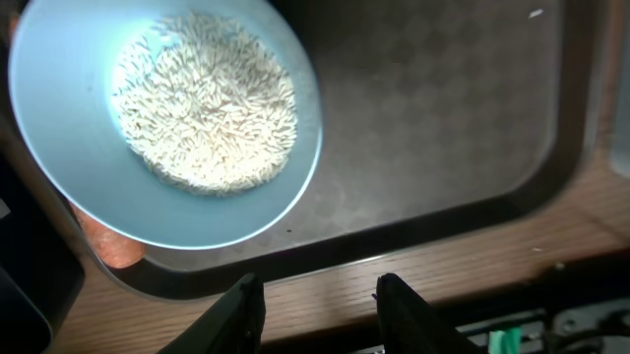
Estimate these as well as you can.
**Question:** So how far away from us is the point at (301, 158) in this picture?
**Answer:** 0.150 meters

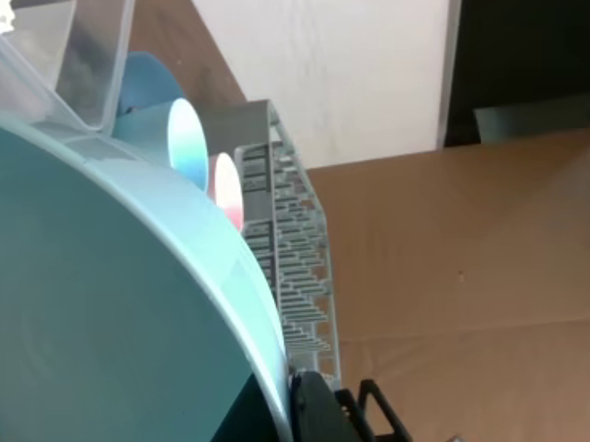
**Question:** So how far away from us is the point at (467, 369) in this picture?
**Answer:** 1.066 meters

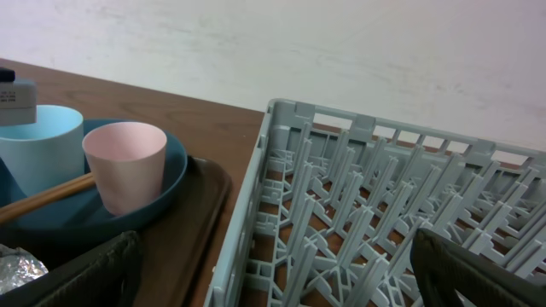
**Question:** So how far away from us is the point at (68, 46) in this picture?
**Answer:** 0.583 meters

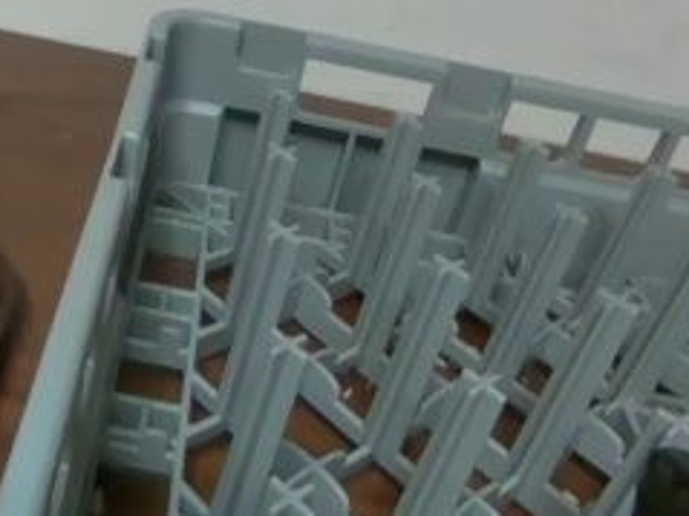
**Question:** So how far away from us is the point at (15, 162) in this picture?
**Answer:** 0.447 meters

